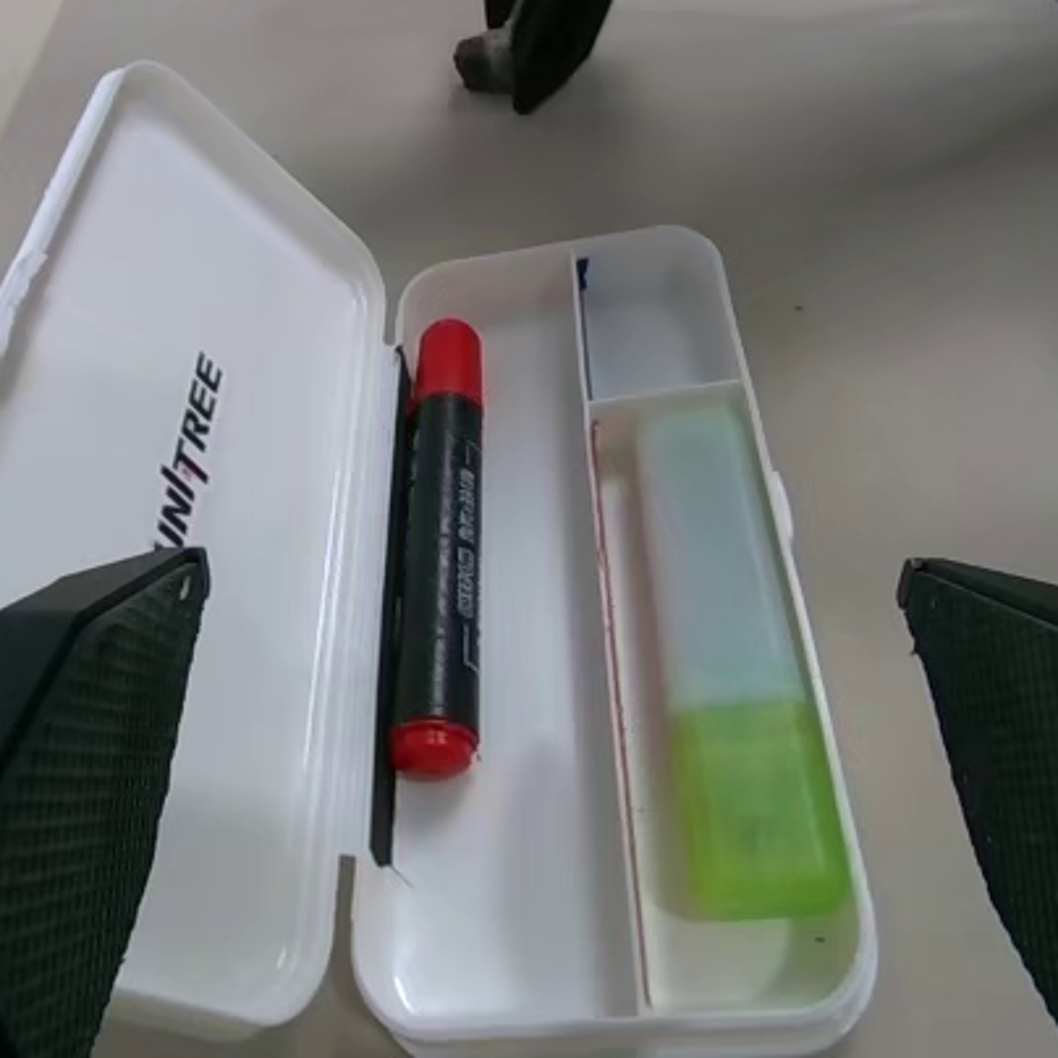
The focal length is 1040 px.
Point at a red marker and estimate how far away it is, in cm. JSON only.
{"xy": [433, 721], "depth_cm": 20.9}
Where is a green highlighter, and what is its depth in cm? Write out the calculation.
Pixel: (755, 781)
Edges: (664, 672), (796, 653)
Size in the image = sqrt((796 - 664)^2 + (672 - 653)^2) = 133 px
Real size ≈ 2.7 cm
Distance = focal length * real size / size in the image = 1040 * 2.7 / 133 = 21.1 cm
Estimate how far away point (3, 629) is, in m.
0.075
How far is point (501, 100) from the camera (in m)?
0.368
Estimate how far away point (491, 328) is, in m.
0.291
